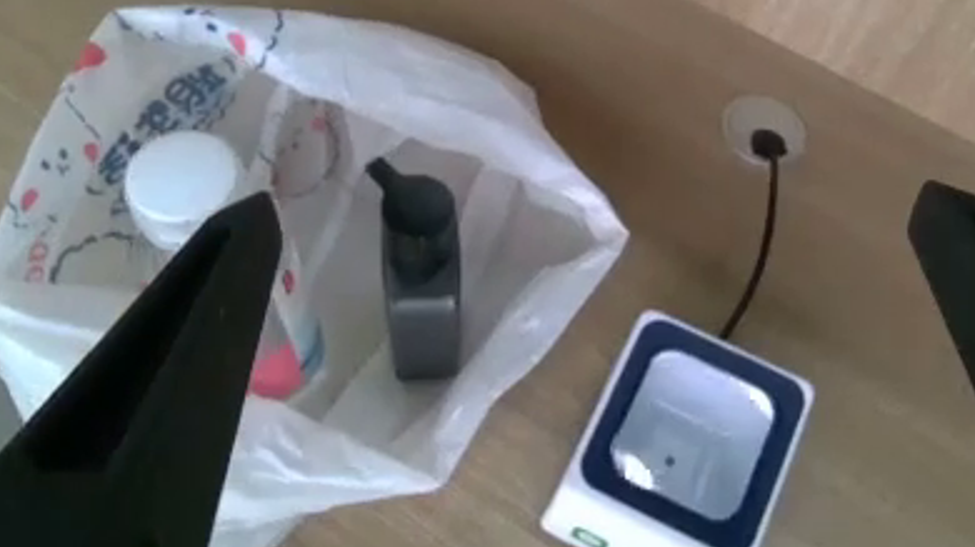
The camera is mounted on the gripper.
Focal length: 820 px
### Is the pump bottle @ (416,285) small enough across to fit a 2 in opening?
Yes.

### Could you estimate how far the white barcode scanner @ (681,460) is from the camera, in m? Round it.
I'd say 0.37 m.

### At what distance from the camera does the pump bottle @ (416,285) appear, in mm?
The depth is 360 mm.

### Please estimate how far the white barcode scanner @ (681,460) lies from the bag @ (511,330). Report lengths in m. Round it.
I'd say 0.10 m.

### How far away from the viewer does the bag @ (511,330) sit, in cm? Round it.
40 cm or so.

